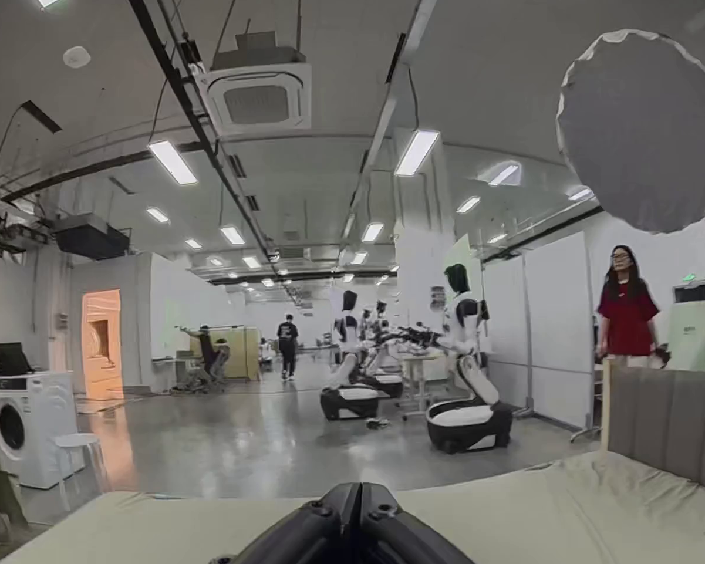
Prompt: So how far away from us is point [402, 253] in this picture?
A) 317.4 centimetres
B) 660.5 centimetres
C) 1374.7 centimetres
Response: B

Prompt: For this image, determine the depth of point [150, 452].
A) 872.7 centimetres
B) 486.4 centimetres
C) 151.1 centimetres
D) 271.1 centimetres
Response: D

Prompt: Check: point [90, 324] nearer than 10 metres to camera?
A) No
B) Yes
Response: B

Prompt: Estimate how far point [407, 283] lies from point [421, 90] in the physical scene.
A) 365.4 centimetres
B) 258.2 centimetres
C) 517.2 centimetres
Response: A

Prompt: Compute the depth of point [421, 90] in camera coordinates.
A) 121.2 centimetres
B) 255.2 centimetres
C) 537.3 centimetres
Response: C

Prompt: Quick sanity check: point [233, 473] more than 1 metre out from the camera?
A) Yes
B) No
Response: A

